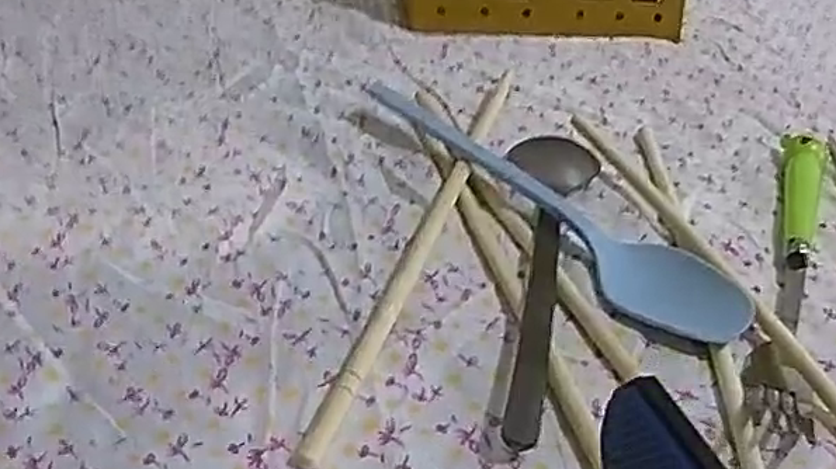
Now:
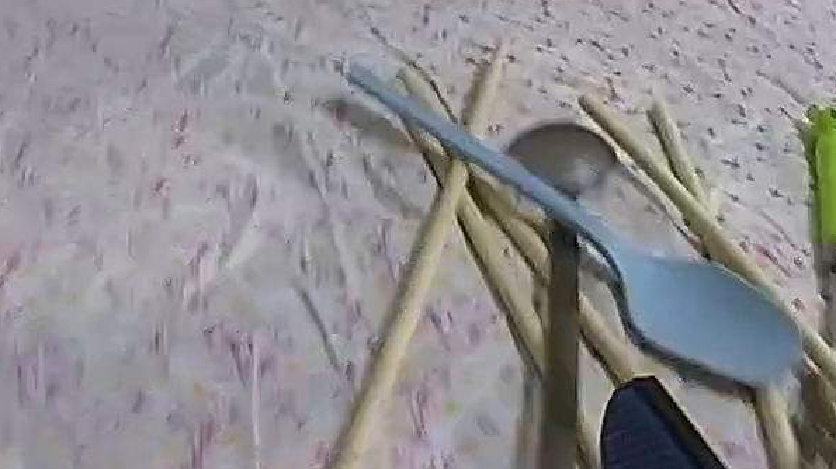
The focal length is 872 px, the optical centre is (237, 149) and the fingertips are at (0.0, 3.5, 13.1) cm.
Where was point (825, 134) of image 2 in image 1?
[794, 157]
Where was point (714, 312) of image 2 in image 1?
[677, 287]
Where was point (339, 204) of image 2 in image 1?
[356, 192]
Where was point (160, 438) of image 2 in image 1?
[191, 360]
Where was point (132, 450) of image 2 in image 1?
[167, 367]
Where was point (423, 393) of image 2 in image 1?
[417, 336]
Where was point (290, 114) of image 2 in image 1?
[318, 122]
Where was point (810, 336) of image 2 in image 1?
[764, 312]
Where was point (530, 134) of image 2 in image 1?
[526, 144]
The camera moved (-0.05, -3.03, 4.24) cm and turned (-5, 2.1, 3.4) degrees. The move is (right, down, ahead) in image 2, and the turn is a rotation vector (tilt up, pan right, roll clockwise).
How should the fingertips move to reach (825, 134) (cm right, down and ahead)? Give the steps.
Same point in image 1: (794, 157)
Lens distortion: large, but it has little effect on this depth
Corrected for the turn = (794, 157) rotated by (5, -2.1, -3.4) degrees = (750, 50)
Shift in y = 50 − 134 = -84 px
Pixels from centre = 50 − 149 = -99 px
Depth = (focal length × move down − pixels from centre × move ahead) ÷ shift = (872 × (-3.03) − (-99) × 4.24) ÷ (-84) = (-2642.16 − (-419.76)) ÷ (-84) = -2222.4 ÷ (-84) = 26.5 cm
Right of the camera ≈ 21.5 cm
Down from the camera ≈ -0.5 cm
From the fingertips = (right, down, depth) − fingertips = (21.5, -0.5, 26.5) − (0.0, 3.5, 13.1) = (21.5, -4.0, 13.4) cm
Between the fingers? no
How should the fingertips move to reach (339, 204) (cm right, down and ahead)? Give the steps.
Same point in image 1: (356, 192)
Lens distortion: small
Corrected for the turn = (356, 192) rotated by (5, -2.1, -3.4) degrees = (324, 110)
Shift in y = 110 − 204 = -94 px
Pixels from centre = 110 − 149 = -39 px
Depth = (focal length × move down − pixels from centre × move ahead) ÷ shift = (872 × (-3.03) − (-39) × 4.24) ÷ (-94) = (-2642.16 − (-165.36)) ÷ (-94) = -2476.8 ÷ (-94) = 26.3 cm
Right of the camera = (x − centre x) × depth ÷ focal length = (339 − 237) × 26.3 ÷ 872 = 3.1 cm
Down from the camera = (y − centre y) × depth ÷ focal length = (204 − 149) × 26.3 ÷ 872 = 1.7 cm
From the fingertips = (right, down, depth) − fingertips = (3.1, 1.7, 26.3) − (0.0, 3.5, 13.1) = (3.1, -1.8, 13.2) cm
Between the fingers? no
